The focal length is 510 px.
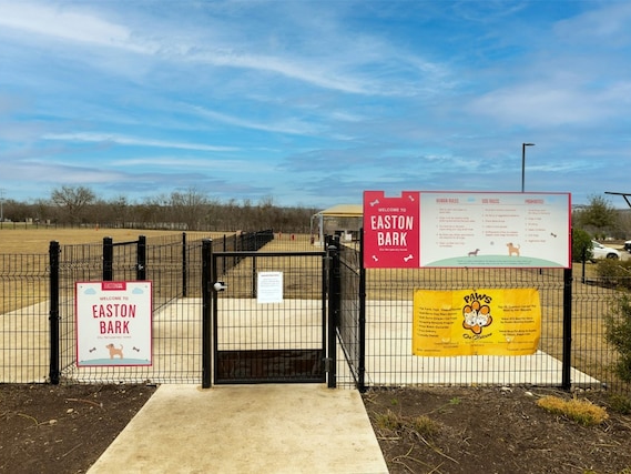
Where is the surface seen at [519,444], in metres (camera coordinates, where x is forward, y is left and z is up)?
(4.31, -1.70, -1.73)

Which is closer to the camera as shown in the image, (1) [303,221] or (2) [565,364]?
(2) [565,364]

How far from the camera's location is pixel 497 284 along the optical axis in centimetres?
1357

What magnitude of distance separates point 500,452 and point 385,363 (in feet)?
6.89

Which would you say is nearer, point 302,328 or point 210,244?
point 210,244

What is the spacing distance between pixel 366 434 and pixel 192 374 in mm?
2451

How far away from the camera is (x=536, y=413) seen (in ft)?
16.2

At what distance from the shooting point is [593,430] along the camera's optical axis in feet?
15.1

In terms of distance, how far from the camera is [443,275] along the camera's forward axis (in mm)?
18323

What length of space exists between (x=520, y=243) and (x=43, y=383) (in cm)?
540

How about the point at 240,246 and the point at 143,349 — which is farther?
the point at 240,246

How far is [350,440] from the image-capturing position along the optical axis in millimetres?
4278

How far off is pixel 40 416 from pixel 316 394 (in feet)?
8.64

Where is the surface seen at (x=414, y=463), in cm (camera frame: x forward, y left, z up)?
(396, -76, -174)

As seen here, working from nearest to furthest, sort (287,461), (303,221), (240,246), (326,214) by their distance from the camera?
(287,461) < (240,246) < (326,214) < (303,221)

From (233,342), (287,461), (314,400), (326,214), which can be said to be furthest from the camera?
(326,214)

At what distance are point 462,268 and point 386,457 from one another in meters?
2.32

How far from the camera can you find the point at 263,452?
4030mm

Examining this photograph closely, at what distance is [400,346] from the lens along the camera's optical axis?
735 cm

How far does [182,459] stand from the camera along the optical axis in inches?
153

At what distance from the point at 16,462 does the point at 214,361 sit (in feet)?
6.94

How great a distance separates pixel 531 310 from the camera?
5.69 meters

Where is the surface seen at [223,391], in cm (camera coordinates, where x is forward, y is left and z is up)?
(536, 97, -162)
